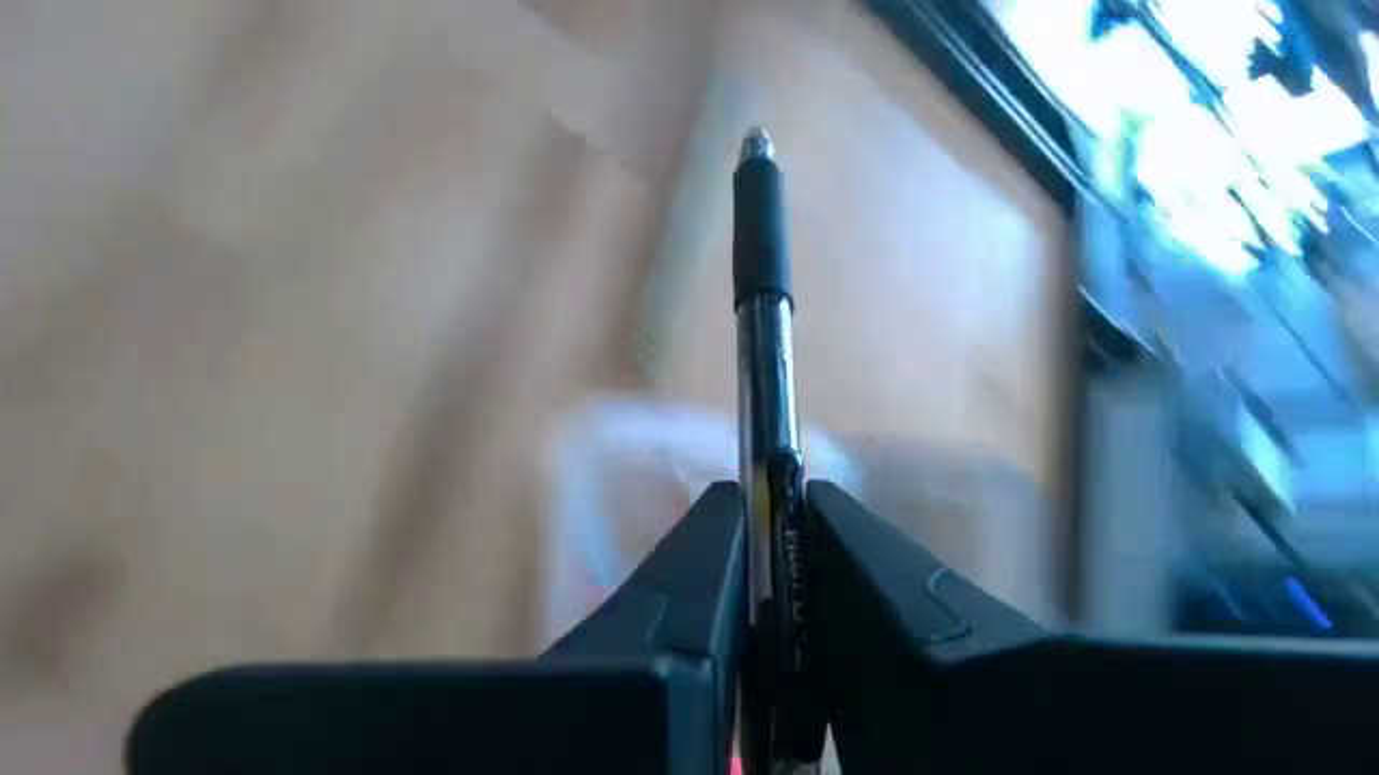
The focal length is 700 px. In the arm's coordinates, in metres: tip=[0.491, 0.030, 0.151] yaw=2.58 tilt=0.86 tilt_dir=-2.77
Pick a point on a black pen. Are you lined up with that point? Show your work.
Black pen: at (759, 323)
Spot straight below the gripper: (468, 553)
Error right in the image ≈ -0.008 m (as if seen from straight overhead; perspective puts the point's pixel right of the landing spot)
Error up in the image ≈ 0.027 m
Image right, in the arm's axes = (cos(yaw), sin(yaw)) = (cos(2.58), sin(2.58)) = (-0.846, 0.533)
Image up, in the arm's axes = (-sin(yaw), cos(yaw)) = (-0.533, -0.846)
Move = error right × image right + error up × image up = -0.008 × (-0.846, 0.533) + 0.027 × (-0.533, -0.846) = (-0.008, -0.027) m
Target = tip + move = (0.491, 0.030) + (-0.008, -0.027) = (0.483, 0.003) m
Length of the move = √((-0.008)² + (-0.027)²) = 0.028 m
Lined up (within 0.02 m)? 0.028 ≥ 0.02, so no
